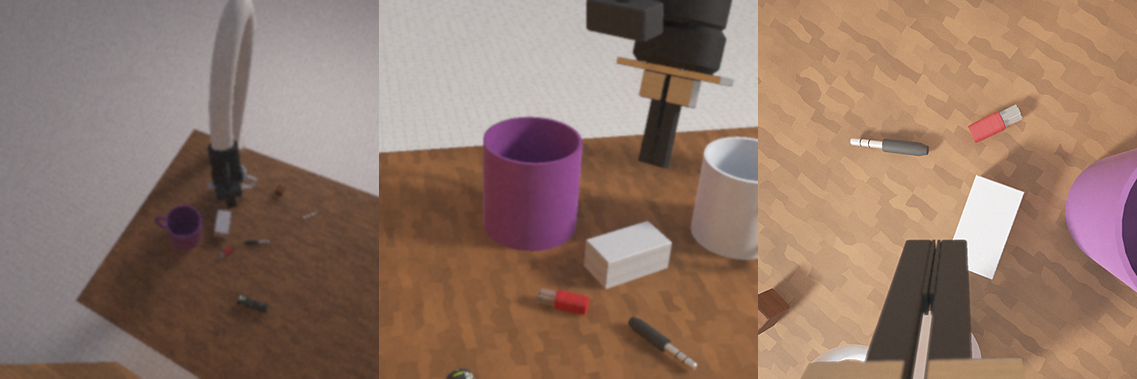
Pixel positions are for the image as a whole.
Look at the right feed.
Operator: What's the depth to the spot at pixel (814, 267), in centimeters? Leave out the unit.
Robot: 25.3
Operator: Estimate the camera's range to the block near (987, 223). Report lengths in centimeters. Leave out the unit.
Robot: 19.4
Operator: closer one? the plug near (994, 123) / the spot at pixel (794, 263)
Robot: plug near (994, 123)
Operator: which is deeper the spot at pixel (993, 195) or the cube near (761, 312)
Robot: cube near (761, 312)
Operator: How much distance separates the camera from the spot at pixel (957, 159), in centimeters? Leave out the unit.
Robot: 22.8
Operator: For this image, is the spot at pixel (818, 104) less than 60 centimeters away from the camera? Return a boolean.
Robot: True
